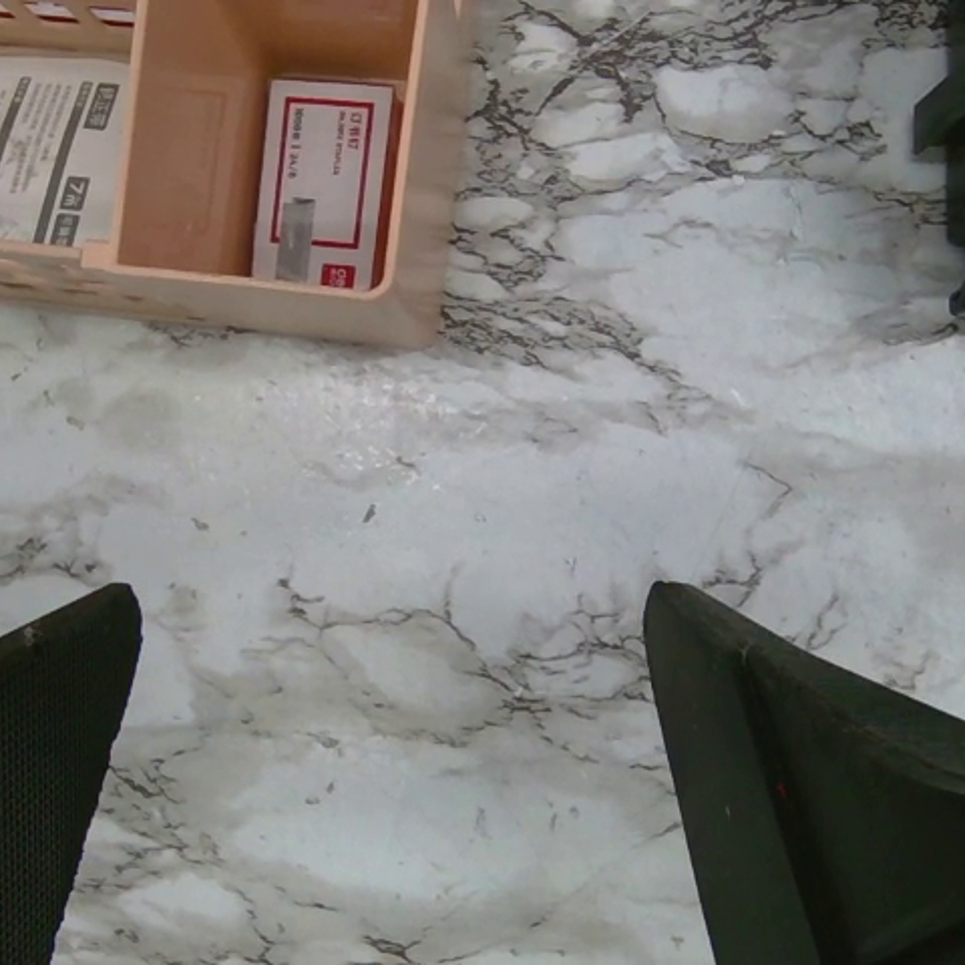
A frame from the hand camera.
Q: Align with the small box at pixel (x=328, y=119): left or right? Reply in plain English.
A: Relative to my fingers, the small box at pixel (x=328, y=119) is on my left.
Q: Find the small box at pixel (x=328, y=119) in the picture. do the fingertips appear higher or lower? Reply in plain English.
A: The fingertips are lower in the picture.
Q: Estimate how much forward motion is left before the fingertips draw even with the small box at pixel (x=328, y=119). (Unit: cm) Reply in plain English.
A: Only counting the approach direction, the small box at pixel (x=328, y=119) is forward of the fingertip plane by 16.7 centimeters.
